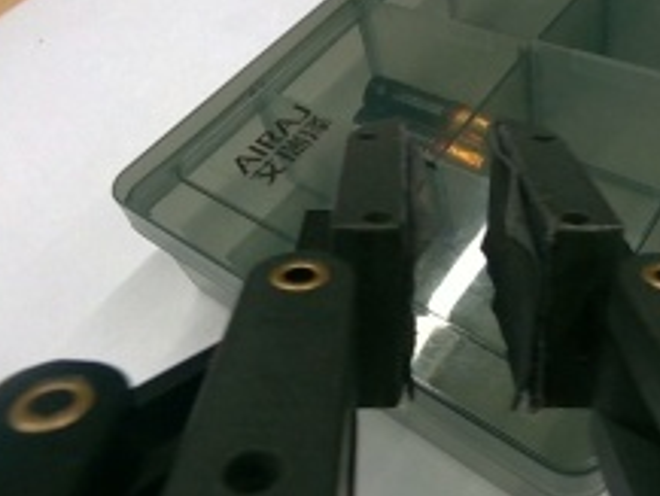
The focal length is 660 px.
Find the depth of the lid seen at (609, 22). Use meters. I'd say 0.201 m.
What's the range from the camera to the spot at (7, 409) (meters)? Close to 0.065 m.
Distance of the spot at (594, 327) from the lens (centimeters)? It's about 8.5 cm away.
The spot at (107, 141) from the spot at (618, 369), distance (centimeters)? I get 23.0 cm.
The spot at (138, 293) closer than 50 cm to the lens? yes
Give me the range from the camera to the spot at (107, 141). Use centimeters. About 26.6 cm from the camera.
